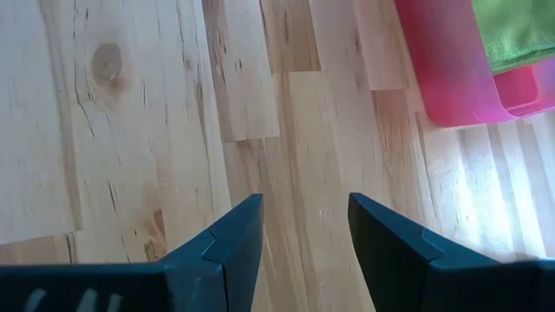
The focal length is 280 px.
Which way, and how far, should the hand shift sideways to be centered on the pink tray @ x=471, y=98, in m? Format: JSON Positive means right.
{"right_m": 0.146}
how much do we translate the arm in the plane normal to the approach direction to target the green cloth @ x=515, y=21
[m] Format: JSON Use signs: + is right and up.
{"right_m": 0.222, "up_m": 0.085}
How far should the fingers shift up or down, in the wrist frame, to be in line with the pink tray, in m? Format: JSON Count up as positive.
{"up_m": 0.020}
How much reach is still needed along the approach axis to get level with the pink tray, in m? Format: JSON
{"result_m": 0.137}
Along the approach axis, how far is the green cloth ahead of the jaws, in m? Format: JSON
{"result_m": 0.212}
